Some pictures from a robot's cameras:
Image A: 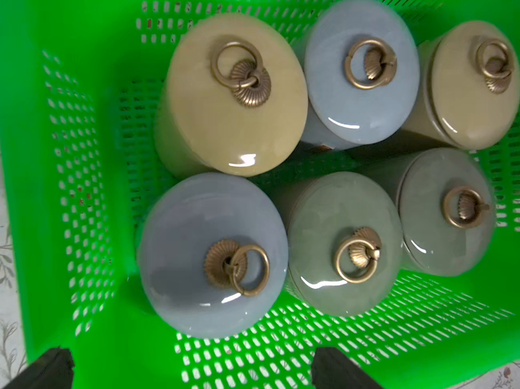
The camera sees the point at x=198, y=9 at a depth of 18.1 centimeters.
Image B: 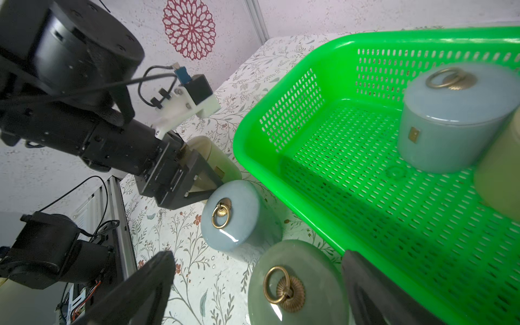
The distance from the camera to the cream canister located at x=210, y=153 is 24.3 centimeters.
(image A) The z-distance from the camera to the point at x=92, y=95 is 17.0 centimeters.
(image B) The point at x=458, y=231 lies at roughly 18.6 centimeters from the camera.
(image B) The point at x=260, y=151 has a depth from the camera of 29.4 centimeters.
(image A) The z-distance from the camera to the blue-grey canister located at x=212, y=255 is 12.1 centimeters.
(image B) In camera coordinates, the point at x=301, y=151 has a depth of 32.7 centimeters.
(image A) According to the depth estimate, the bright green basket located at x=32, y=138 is 9.4 centimeters from the camera.
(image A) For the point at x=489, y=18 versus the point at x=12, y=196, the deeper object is the point at x=489, y=18.
